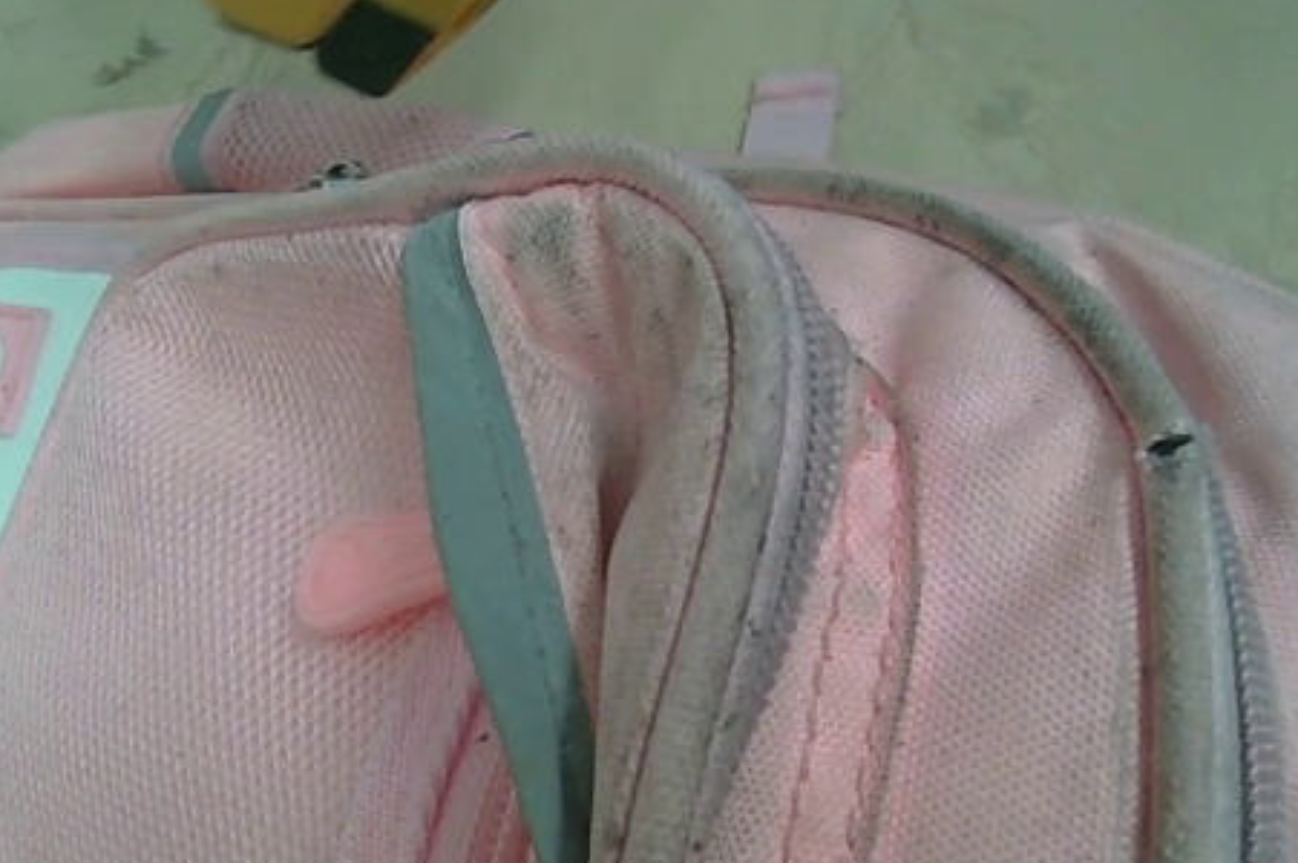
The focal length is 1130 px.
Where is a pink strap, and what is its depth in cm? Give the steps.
Pixel: (795, 102)
Edges: (748, 111), (834, 115)
Span in pixels = √((834 - 748)² + (115 - 111)²) = 86 px
Physical span ≈ 2.6 cm
Distance = focal length × physical span / span in pixels = 1130 × 2.6 / 86 = 34.2 cm
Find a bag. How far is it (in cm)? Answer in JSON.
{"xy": [251, 591], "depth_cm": 14.8}
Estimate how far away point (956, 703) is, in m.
0.101
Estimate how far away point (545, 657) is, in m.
0.095
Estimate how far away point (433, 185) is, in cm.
13.2
